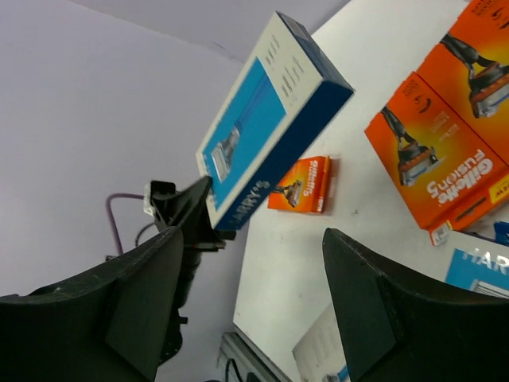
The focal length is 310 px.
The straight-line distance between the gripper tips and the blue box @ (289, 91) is 14.3 centimeters.
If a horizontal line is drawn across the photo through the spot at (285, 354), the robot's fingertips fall above it.
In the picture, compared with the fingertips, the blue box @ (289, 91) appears higher.
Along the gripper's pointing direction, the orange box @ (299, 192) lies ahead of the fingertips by 28.8 centimeters.
